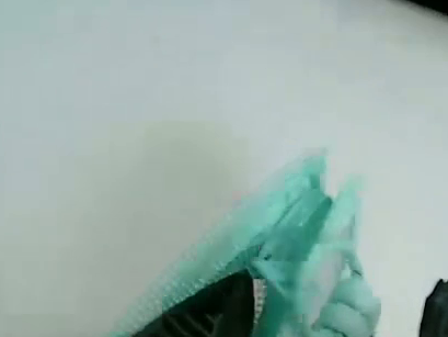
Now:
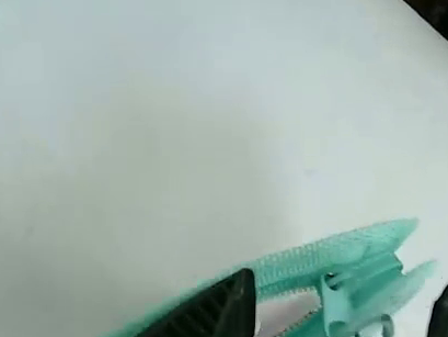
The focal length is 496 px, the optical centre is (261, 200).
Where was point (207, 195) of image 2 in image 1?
[180, 190]
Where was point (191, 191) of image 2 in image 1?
[163, 191]
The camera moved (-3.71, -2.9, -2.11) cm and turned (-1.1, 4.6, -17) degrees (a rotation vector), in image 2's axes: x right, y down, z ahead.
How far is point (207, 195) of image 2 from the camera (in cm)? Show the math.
In image 1: (180, 190)
Lens distortion: small
Without the rotation = (180, 190) rotated by (1.1, -4.6, 17) degrees = (147, 151)
Disparity in x = 147 - 207 = -60 px
Pixels from centre = 147 - 261 = -114 px
Depth = (focal length × move right - pixels from centre × move ahead) / disparity = (496 × (-3.71) - (-114) × (-2.11)) / (-60) = (-1840.16 - 240.54) / (-60) = -2080.7 / (-60) = 34.7 cm
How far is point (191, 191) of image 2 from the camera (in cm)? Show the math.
In image 1: (163, 191)
Lens distortion: small
Without the rotation = (163, 191) rotated by (1.1, -4.6, 17) degrees = (130, 147)
Disparity in x = 130 - 191 = -61 px
Pixels from centre = 130 - 261 = -131 px
Depth = (focal length × move right - pixels from centre × move ahead) / disparity = (496 × (-3.71) - (-131) × (-2.11)) / (-61) = (-1840.16 - 276.41) / (-61) = -2116.57 / (-61) = 34.7 cm
